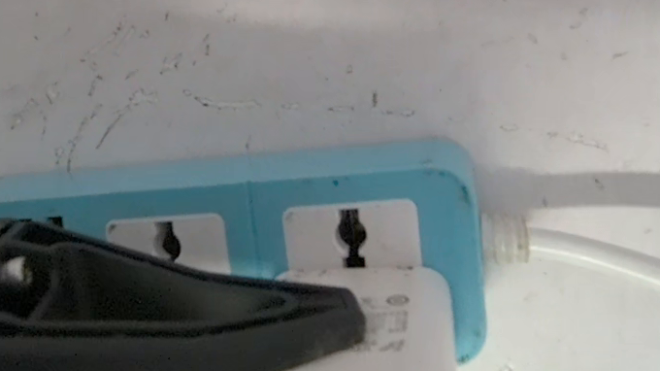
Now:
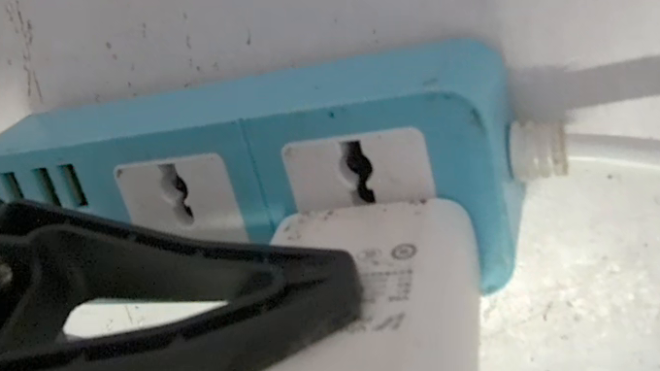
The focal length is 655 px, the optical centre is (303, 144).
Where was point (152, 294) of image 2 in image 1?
moved
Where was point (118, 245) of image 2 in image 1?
moved
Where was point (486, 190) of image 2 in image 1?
moved
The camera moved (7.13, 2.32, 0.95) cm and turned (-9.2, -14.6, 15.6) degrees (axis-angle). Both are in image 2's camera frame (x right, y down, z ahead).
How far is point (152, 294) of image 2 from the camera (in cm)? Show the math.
In image 1: it moved, so can't triangulate
Estimated depth ≈ 13.2 cm
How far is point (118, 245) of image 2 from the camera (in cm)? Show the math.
In image 1: it moved, so can't triangulate
Estimated depth ≈ 13.1 cm
